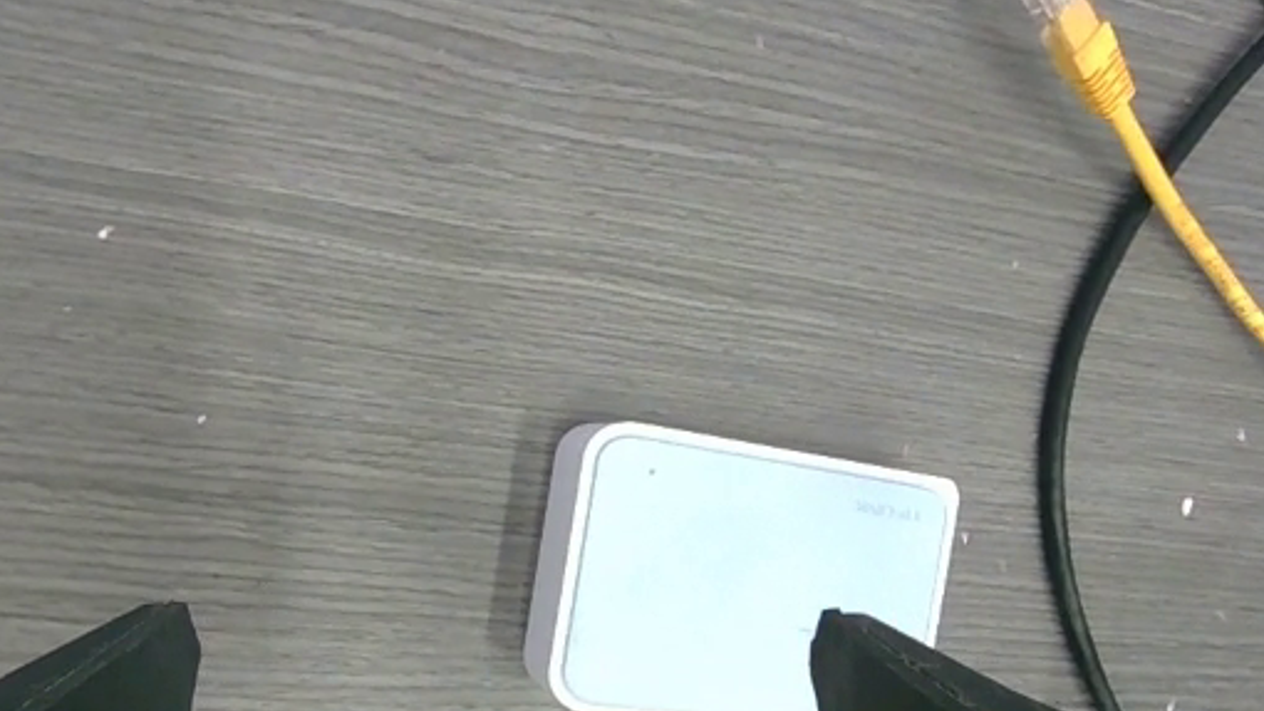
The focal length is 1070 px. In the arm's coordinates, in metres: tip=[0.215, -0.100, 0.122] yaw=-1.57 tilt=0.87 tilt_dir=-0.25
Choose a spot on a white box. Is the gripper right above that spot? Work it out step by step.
White box: pixel (744, 578)
Going straight down, the gripper lands at: (373, 568)
Error right in the image ≈ 0.086 m
Error up in the image ≈ -0.003 m
Image right, in the arm's axes = (cos(yaw), sin(yaw)) = (cos(-1.57), sin(-1.57)) = (0.001, -1.000)
Image up, in the arm's axes = (-sin(yaw), cos(yaw)) = (1.000, 0.001)
Move = error right × image right + error up × image up = 0.086 × (0.001, -1.000) + (-0.003) × (1.000, 0.001) = (-0.003, -0.086) m
Goal = tip + move = (0.215, -0.100) + (-0.003, -0.086) = (0.212, -0.186) m
Length of the move = √((-0.003)² + (-0.086)²) = 0.086 m
Lined up (within 0.02 m)? 0.086 ≥ 0.02, so no
